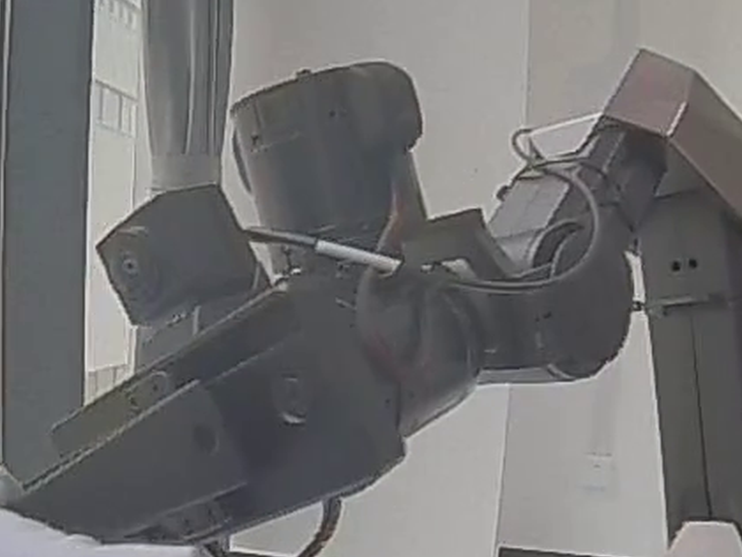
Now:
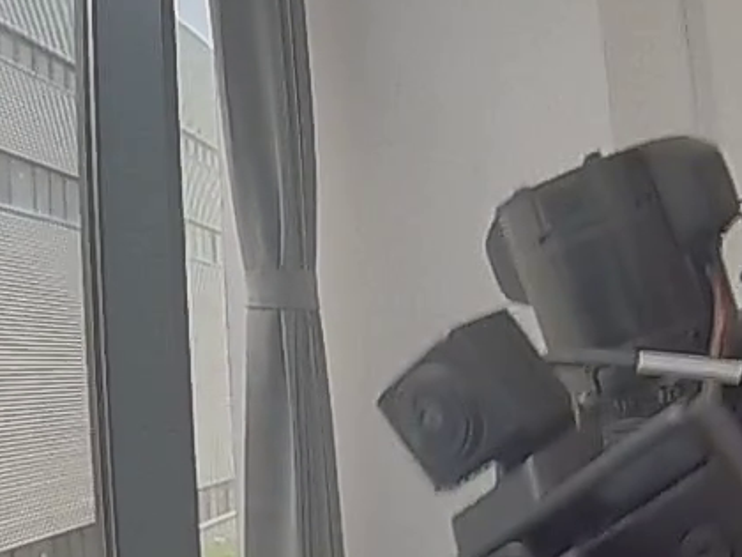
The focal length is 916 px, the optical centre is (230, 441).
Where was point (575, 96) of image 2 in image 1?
[501, 6]
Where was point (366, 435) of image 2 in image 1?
hidden
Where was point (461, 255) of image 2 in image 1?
hidden
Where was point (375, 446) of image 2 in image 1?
hidden
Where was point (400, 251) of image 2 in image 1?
hidden
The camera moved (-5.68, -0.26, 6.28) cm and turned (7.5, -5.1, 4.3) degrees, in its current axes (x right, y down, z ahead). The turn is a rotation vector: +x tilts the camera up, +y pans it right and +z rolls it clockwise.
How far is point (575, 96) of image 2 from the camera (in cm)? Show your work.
Same point in image 1: (501, 6)
Lens distortion: too large to triangulate
Estimated depth ≈ 188.6 cm
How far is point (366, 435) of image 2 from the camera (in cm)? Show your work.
Same point in image 1: hidden, so can't triangulate
Estimated depth ≈ 208.5 cm
